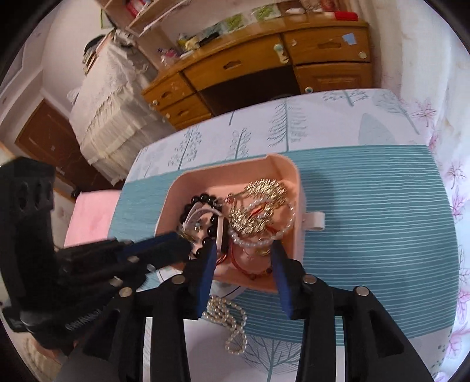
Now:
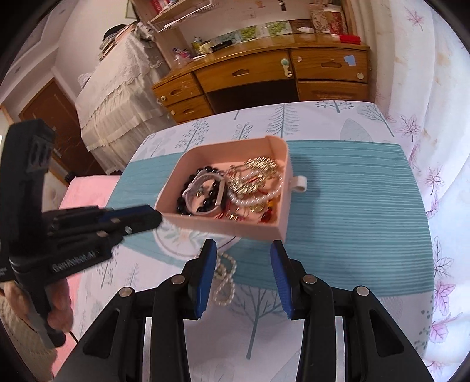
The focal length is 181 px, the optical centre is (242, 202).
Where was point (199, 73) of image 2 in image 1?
[188, 71]
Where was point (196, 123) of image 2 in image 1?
[188, 132]
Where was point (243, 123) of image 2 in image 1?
[239, 129]
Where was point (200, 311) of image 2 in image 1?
on the gripper
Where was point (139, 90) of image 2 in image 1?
[129, 98]
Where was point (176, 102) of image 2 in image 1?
[169, 105]
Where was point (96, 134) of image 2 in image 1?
[94, 148]
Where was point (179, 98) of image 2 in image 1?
[171, 100]
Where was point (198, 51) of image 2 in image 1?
[184, 49]
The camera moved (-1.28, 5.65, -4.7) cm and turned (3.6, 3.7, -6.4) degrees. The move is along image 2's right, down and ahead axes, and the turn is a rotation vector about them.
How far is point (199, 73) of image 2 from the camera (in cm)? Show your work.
Match in image 1: (188, 71)
Lens distortion: too large to triangulate
Depth by eye ≈ 74.7 cm
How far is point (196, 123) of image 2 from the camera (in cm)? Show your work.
Match in image 1: (188, 132)
Lens distortion: too large to triangulate
Depth by eye ≈ 43.7 cm
